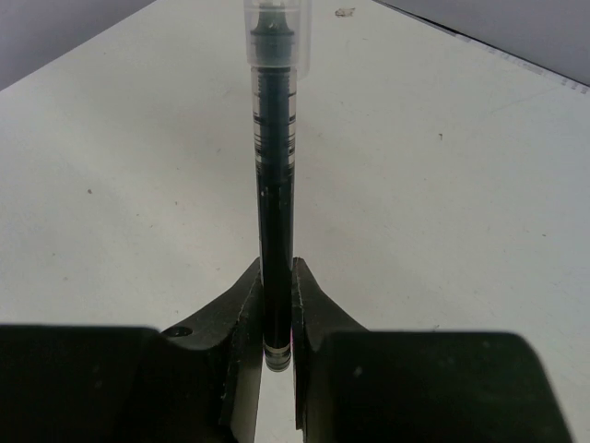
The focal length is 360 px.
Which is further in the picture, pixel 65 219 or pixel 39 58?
pixel 39 58

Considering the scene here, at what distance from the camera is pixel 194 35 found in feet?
1.756

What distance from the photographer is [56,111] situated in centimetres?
47.4

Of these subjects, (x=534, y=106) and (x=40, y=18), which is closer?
(x=534, y=106)

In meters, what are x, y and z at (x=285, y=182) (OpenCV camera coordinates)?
(-0.002, -0.011, 0.089)

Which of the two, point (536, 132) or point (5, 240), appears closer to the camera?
point (5, 240)

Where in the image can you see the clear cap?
[275, 27]

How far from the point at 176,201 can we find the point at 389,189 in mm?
232

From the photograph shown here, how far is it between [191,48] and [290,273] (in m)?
0.517

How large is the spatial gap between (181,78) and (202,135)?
11.2cm

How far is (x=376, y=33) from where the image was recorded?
513 millimetres

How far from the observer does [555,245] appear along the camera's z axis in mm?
348

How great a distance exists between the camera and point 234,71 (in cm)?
49.1

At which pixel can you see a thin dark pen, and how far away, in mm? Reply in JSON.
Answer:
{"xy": [275, 176], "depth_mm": 88}

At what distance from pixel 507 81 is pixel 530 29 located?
0.263 ft

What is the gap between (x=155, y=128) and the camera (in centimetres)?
44.9

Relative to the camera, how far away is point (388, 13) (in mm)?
535

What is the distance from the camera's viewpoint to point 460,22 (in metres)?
0.520

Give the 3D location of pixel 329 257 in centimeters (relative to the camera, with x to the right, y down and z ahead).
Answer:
(3.4, 2.9, 35.4)
